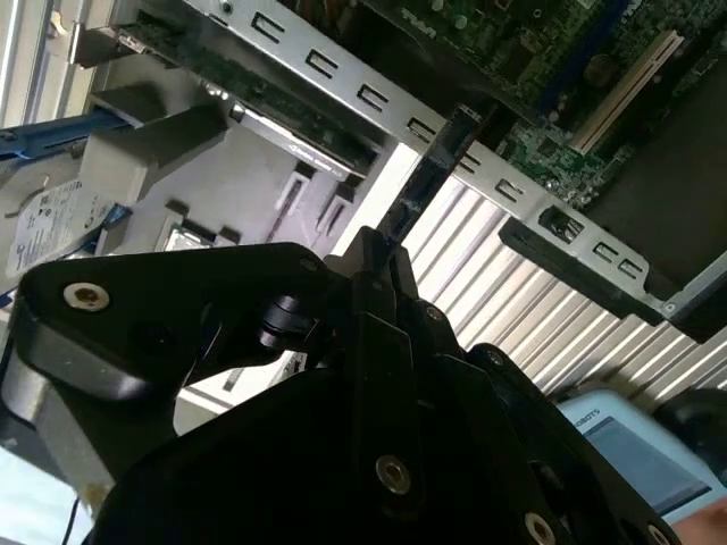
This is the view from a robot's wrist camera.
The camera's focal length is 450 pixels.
distance camera to point column 640, row 300 ... 20.6 cm
depth gap point column 517, row 173 vs point column 228, row 271 ... 8.4 cm
point column 684, row 310 camera distance ... 21.0 cm
point column 255, row 32 camera distance ... 15.9 cm
point column 174, row 273 camera distance ... 8.7 cm
